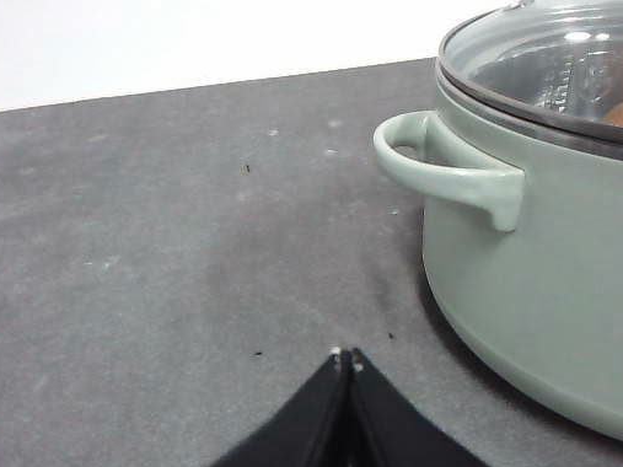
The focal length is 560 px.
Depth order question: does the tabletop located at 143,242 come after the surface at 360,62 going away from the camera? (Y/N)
N
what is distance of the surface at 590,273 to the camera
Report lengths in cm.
approx. 18.5cm
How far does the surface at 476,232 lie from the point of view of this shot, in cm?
approx. 22.1cm
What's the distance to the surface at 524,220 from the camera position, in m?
approx. 0.197m
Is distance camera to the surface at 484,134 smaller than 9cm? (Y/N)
N
